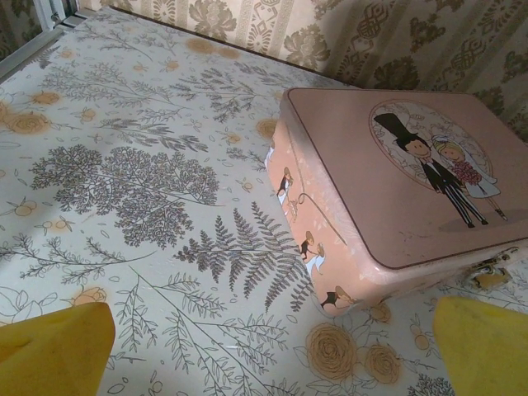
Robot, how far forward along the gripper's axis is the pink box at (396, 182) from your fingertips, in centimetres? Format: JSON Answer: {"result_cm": 14.9}
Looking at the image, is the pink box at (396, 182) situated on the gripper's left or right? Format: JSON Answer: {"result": "right"}
